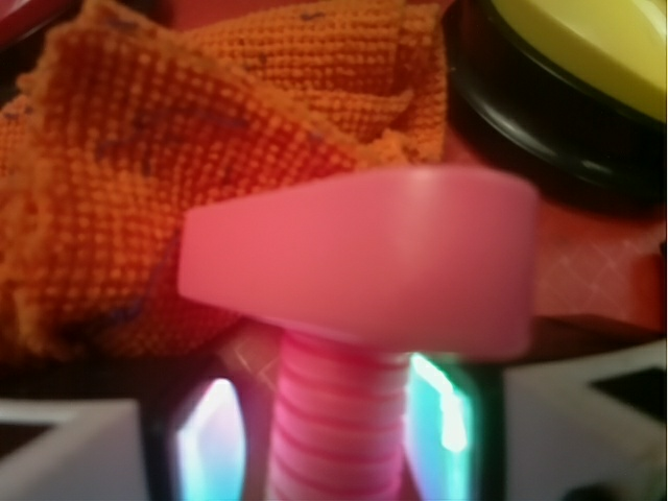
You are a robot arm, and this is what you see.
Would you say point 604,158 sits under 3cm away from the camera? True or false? false
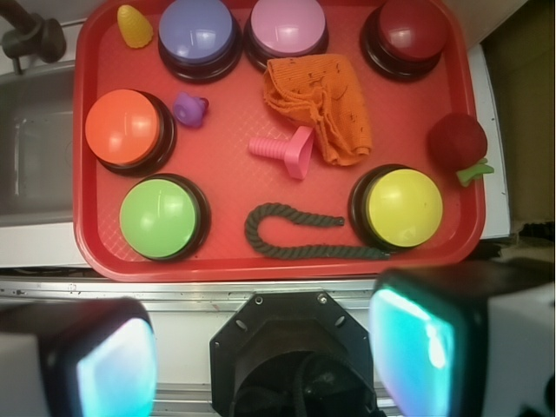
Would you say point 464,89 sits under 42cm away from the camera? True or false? true
